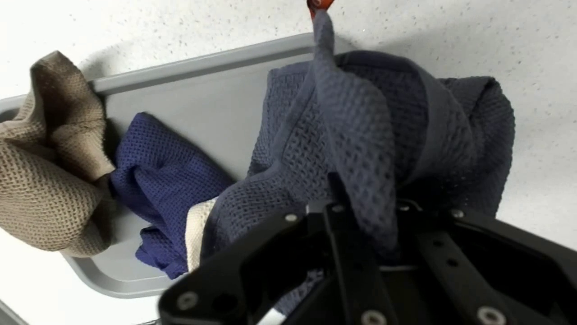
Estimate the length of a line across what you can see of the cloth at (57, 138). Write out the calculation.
True size ≈ 18.9 cm
Endpoints: (57, 52), (57, 250)
Size in pixels = 250 − 52 = 198 px
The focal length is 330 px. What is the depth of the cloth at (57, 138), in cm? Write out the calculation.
Depth = focal length × true size ÷ size in pixels = 330 × 18.9 ÷ 198 = 31.5 cm
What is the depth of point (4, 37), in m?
0.315
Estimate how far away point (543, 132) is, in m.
0.361
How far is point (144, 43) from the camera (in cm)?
31.8
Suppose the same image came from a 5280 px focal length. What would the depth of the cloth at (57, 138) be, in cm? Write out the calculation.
Depth = focal length × true size ÷ size in pixels = 5280 × 18.9 ÷ 198 = 504.0 cm
